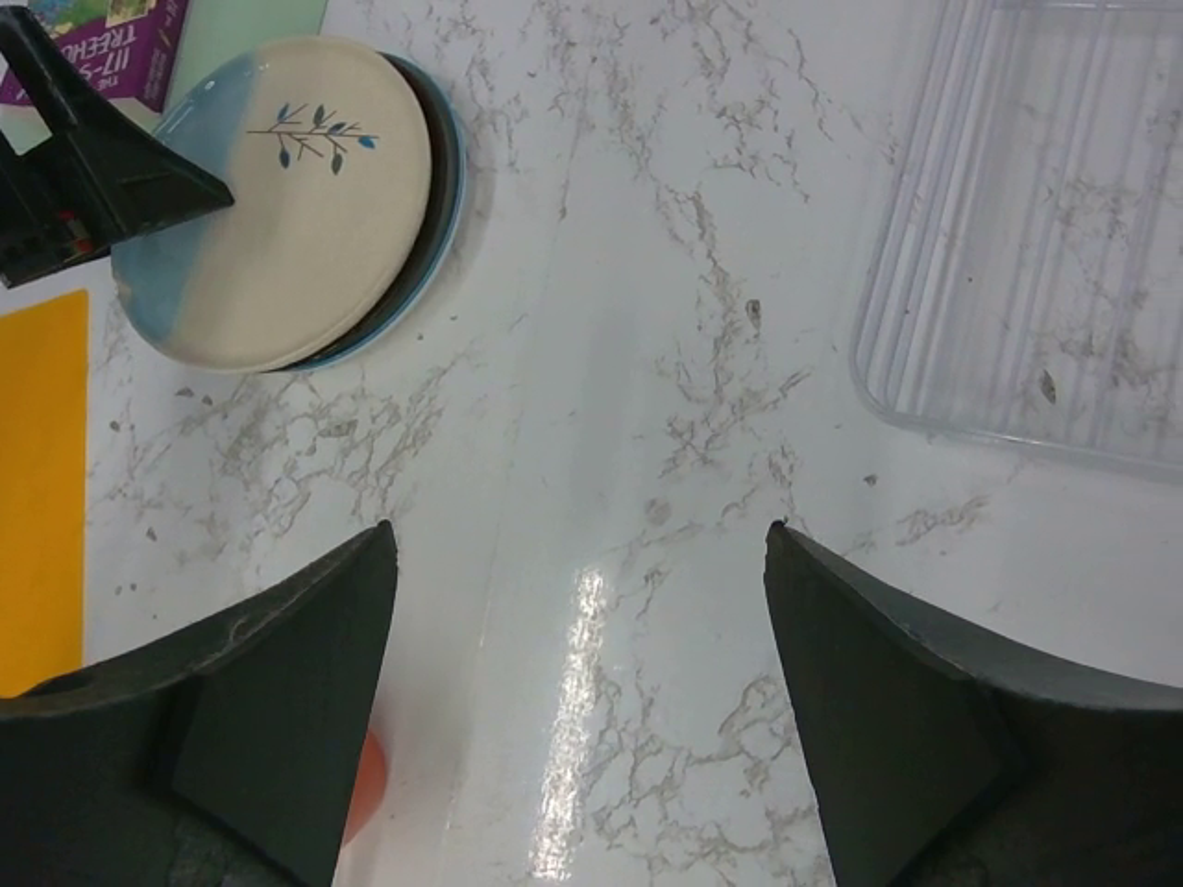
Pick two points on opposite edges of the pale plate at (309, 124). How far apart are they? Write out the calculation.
Real span ~ 20.4 cm
Opposite edges: (219, 370), (339, 40)
Span in the image = sqrt((339 - 219)**2 + (370 - 40)**2) = 351 px
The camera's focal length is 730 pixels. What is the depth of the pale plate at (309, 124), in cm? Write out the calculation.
Depth = focal length * real span / span in the image = 730 * 20.4 / 351 = 42.4 cm
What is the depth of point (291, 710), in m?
0.097
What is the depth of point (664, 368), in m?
0.357
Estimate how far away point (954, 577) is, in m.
0.298
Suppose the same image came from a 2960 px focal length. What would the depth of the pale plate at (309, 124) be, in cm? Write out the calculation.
Depth = focal length * real span / span in the image = 2960 * 20.4 / 351 = 172.0 cm
